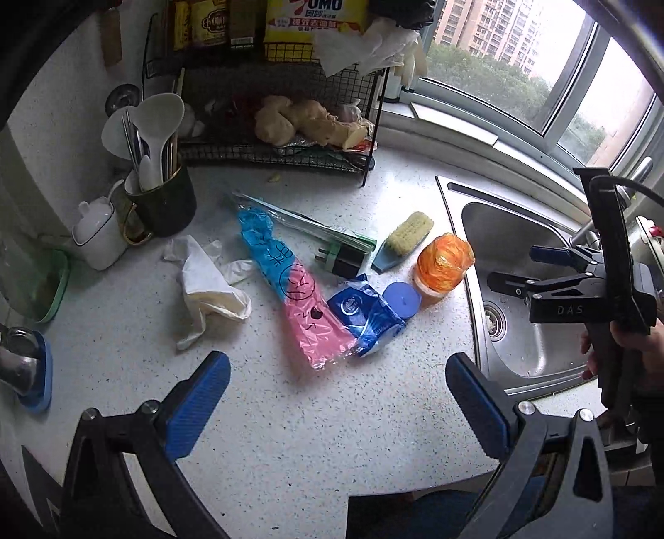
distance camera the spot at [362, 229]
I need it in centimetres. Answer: 34.0 cm.
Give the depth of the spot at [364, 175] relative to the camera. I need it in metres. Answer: 0.368 m.
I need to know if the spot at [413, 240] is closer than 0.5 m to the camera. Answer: Yep.
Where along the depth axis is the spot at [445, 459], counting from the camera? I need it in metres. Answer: 0.205 m.
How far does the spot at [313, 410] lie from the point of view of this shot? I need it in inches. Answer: 8.7 in.
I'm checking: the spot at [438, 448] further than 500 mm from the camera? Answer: Nope.
